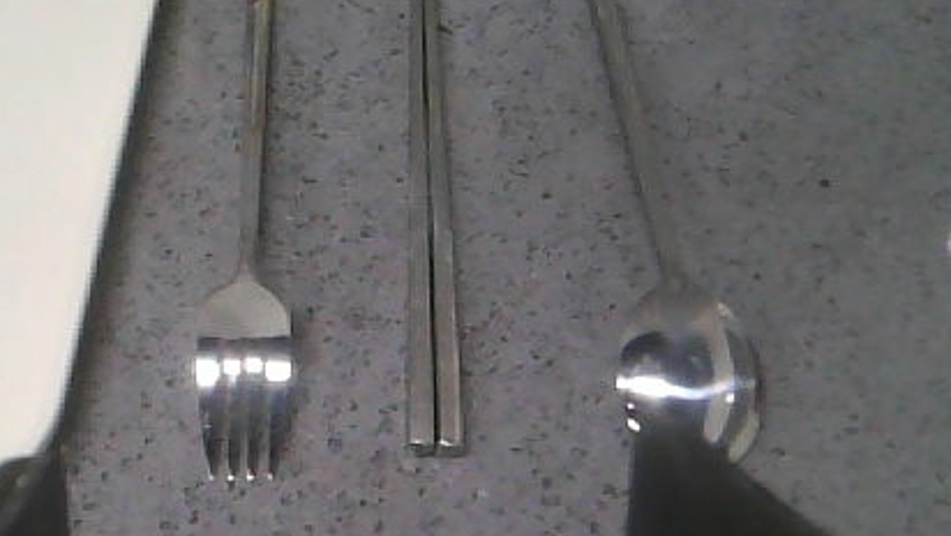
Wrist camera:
Query: If this photo were rotated 90 degrees counterclockwise, would the fork at x=241, y=363 be above or below the spoon at x=689, y=356?
Result: Below
Query: Seen from the wrist camera, if the gripper carried a box over to the spoon at x=689, y=356, which way would the gripper move, left or right?
Result: Right
Query: Placing a thin print of this photo face down on a lightbox and looking down through the paper, which side would the fork at x=241, y=363 appear on: left or right?
Result: Right
